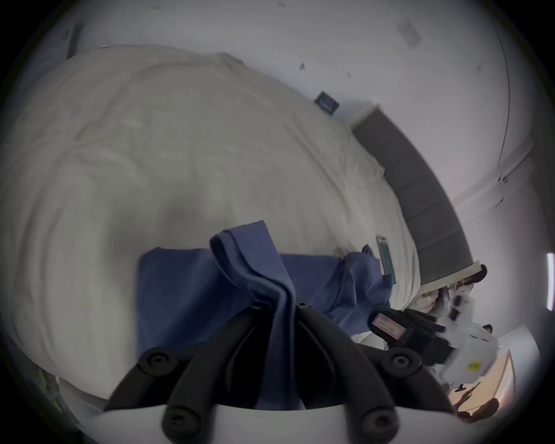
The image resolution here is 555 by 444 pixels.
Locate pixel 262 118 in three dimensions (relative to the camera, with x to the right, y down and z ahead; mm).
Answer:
(-43, -280, 385)

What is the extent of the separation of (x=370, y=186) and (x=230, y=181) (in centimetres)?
57.4

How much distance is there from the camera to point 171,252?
0.147m

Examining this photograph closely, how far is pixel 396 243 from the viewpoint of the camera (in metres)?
0.532

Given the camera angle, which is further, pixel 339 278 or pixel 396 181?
pixel 396 181

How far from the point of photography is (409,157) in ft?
2.150

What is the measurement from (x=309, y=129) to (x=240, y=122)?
0.296 m

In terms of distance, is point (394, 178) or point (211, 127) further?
point (394, 178)

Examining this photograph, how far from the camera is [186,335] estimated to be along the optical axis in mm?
118

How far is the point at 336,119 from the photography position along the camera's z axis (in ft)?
3.397

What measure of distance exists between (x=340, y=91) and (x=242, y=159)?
1.061 meters

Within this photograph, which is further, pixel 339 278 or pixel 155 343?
pixel 339 278

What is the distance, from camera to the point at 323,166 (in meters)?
0.430

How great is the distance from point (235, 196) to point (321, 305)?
0.205 metres

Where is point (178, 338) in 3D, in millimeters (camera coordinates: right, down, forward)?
(-94, 110, 111)

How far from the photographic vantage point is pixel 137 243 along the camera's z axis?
5.31 inches

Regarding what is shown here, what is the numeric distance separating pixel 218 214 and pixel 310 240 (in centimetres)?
16.4

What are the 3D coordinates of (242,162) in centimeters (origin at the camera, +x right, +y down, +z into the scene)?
(-6.3, -10.5, 27.4)

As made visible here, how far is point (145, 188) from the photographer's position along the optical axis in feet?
0.529

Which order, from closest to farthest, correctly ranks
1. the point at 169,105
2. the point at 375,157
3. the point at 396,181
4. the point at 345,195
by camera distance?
the point at 169,105, the point at 345,195, the point at 396,181, the point at 375,157

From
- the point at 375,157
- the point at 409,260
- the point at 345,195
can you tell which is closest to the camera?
the point at 345,195

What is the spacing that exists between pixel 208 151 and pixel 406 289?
2.362 ft

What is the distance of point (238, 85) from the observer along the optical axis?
413 mm
